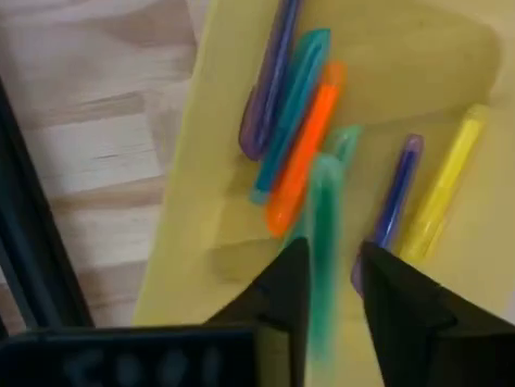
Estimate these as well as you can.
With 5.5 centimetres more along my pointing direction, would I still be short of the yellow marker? yes
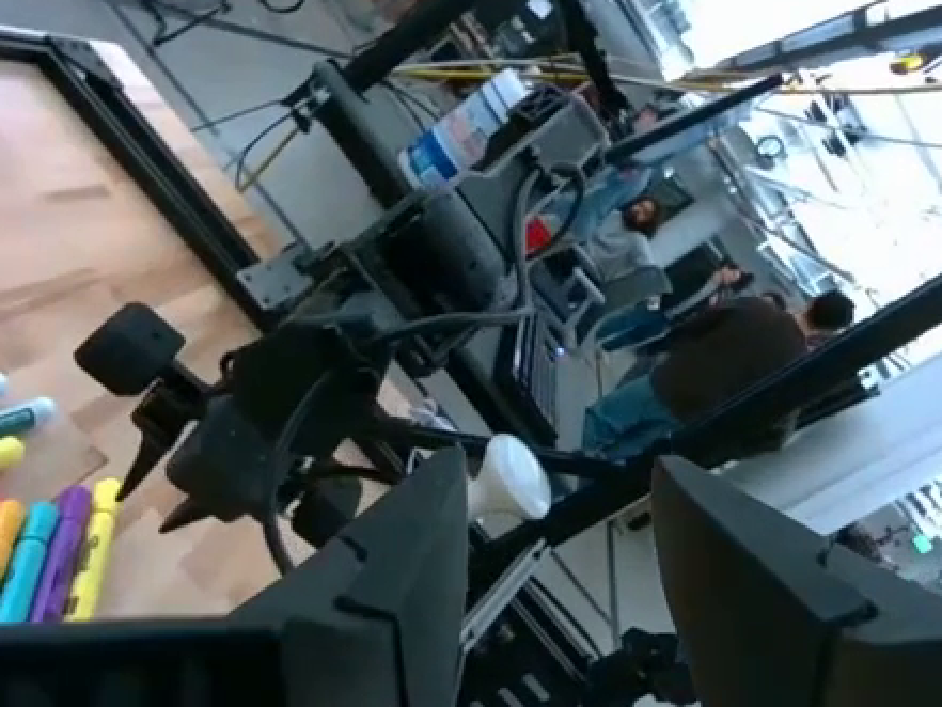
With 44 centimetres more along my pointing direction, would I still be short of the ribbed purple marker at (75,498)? no
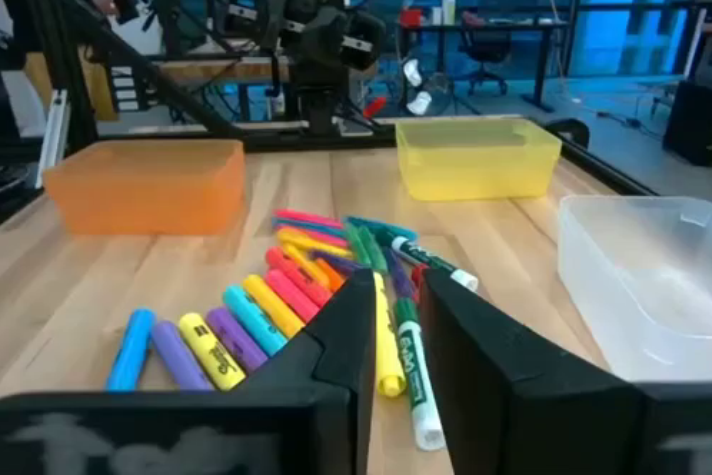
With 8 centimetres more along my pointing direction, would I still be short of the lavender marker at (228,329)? yes
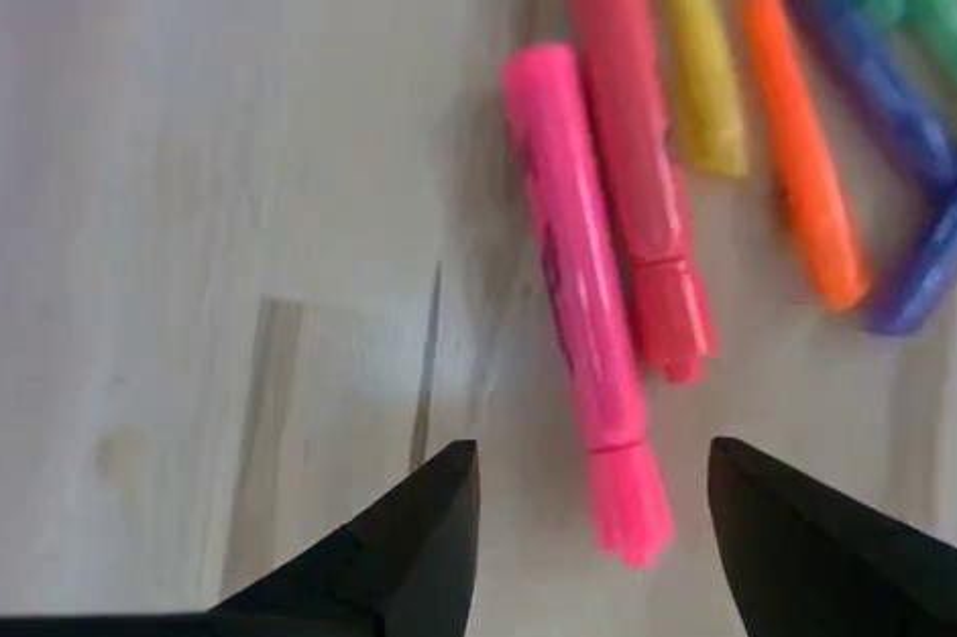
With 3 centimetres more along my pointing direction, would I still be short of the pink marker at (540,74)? yes
